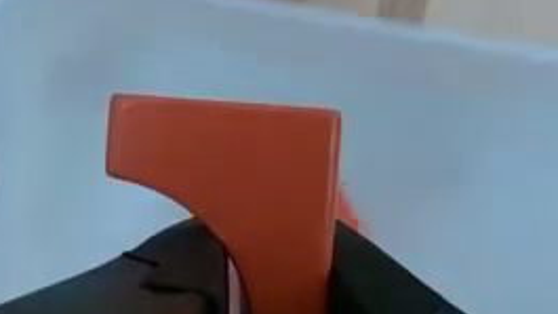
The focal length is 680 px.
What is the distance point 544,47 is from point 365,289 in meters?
0.185

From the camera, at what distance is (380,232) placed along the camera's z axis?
0.750 ft

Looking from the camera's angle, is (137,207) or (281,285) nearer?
(281,285)

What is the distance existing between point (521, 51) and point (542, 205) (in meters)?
0.053

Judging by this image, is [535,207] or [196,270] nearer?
[196,270]

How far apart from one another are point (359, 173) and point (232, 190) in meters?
0.144

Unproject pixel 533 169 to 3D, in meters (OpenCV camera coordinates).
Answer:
(0.085, 0.004, 0.243)

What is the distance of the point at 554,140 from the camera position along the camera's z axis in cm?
24.4

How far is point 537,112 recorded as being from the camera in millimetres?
241

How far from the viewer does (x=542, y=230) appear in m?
0.246

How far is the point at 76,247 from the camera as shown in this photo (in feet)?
0.658

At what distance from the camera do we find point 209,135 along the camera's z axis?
0.082 metres

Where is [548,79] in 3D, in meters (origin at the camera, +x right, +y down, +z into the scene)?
(0.090, -0.027, 0.241)

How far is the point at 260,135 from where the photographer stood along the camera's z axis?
83mm

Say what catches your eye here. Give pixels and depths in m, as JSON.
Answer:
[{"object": "orange block", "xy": [257, 178], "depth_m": 0.083}]

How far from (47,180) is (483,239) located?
0.145 meters

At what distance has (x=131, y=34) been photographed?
199 millimetres

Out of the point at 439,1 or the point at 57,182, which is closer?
the point at 57,182
